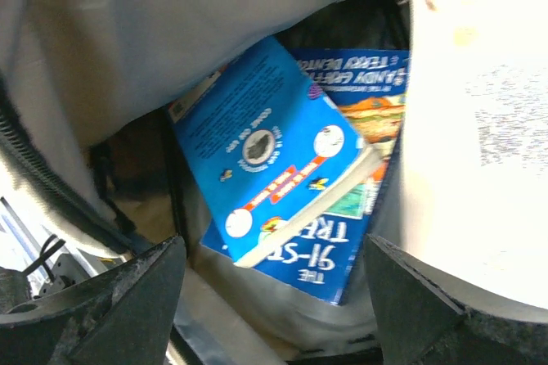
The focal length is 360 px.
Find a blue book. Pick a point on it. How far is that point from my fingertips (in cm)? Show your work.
Where the fingertips would meet: at (273, 244), depth ≈ 14.9 cm
Blue book: at (277, 153), depth ≈ 27.0 cm
Ahead = object depth - fingertip depth = 27.0 - 14.9 = 12.1 cm
Right of the fingertips ≈ 0.3 cm
Down from the fingertips ≈ -5.4 cm
Distance = √(ahead² + right² + down²) = √(12.1² + 0.3² + (-5.4)²) = 13.3 cm
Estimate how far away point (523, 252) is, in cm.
23.9
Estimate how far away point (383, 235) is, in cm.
25.4
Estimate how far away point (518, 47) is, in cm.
26.8
